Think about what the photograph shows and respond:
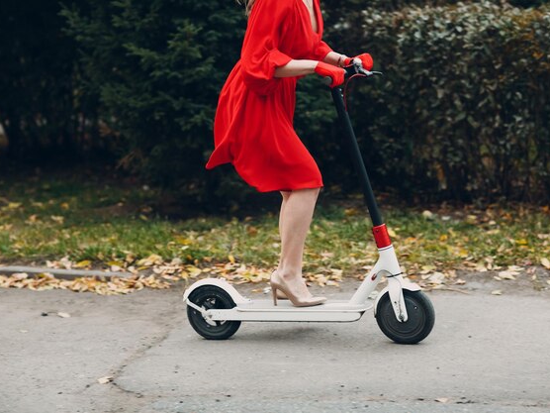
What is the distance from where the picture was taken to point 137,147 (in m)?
9.09

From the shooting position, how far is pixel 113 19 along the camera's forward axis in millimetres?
8728

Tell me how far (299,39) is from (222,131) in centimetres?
62

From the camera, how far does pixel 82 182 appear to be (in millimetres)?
11730

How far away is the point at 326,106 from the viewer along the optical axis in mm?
8808

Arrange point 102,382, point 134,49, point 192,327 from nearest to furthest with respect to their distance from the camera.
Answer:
point 102,382 < point 192,327 < point 134,49

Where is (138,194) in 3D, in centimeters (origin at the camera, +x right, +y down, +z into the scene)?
(-143, -13, 1063)

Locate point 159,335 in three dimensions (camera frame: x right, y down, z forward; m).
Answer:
(-0.62, 0.69, 5.43)

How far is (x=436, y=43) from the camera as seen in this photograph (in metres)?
8.57

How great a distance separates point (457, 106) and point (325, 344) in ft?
13.4

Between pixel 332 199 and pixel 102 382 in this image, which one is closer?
pixel 102 382

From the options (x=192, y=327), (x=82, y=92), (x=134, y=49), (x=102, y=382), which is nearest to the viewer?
(x=102, y=382)

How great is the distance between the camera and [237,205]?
9.25 m

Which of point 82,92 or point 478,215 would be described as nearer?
point 478,215

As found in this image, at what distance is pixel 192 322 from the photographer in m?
5.26

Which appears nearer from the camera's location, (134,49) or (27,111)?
(134,49)

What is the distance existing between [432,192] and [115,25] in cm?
323

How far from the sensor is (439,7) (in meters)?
9.10

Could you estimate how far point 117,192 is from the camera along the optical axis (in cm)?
1089

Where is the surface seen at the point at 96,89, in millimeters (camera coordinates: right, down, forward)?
(-1659, -1085, 9372)

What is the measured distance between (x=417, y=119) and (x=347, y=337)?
4.17m

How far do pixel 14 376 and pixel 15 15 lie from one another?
8.36 metres

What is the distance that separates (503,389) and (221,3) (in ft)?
17.0
